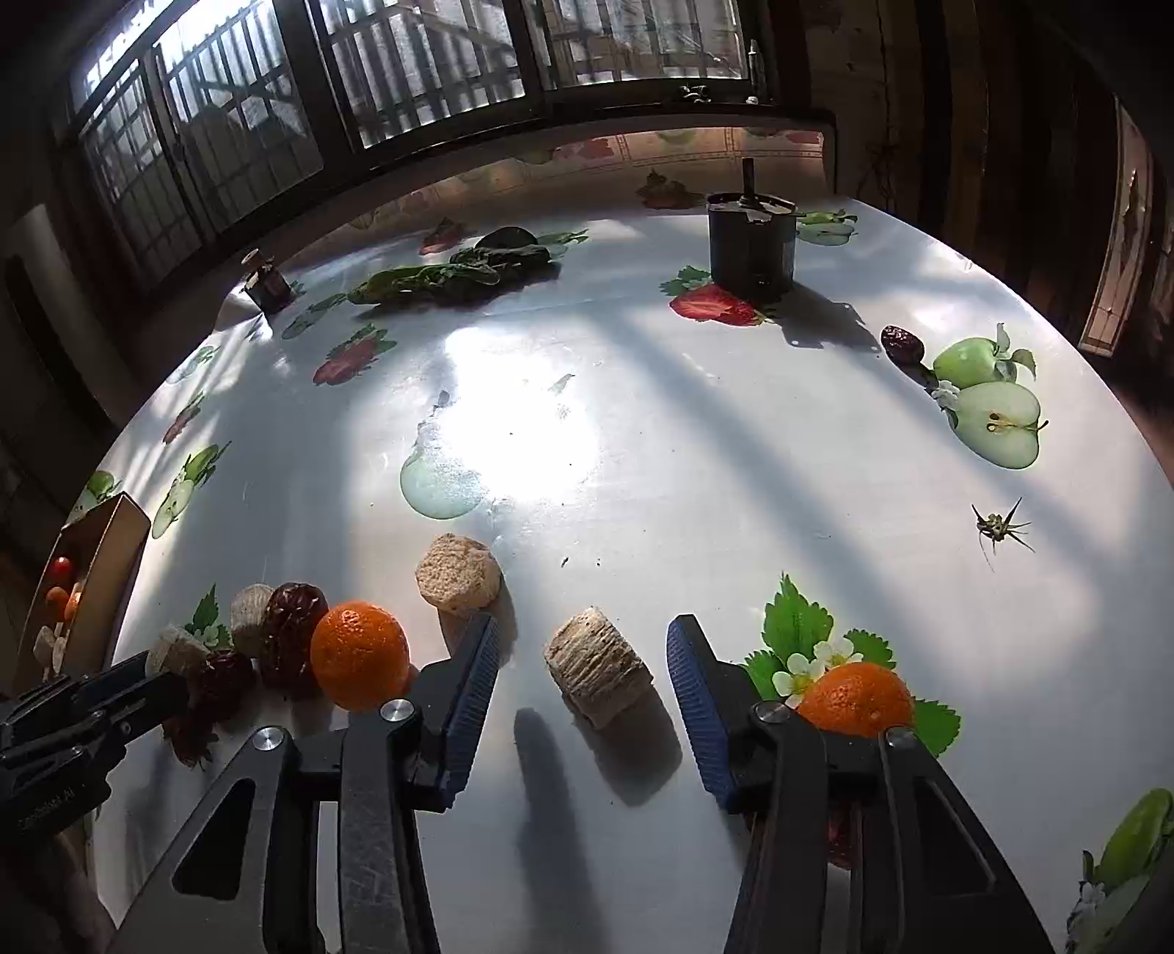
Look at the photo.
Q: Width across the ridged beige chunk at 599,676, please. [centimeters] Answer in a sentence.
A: That'd be about 2.1 cm.
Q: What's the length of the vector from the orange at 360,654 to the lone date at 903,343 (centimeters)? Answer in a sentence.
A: The distance is about 27.6 cm.
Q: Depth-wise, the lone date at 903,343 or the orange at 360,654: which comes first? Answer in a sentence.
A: The closer one is the orange.
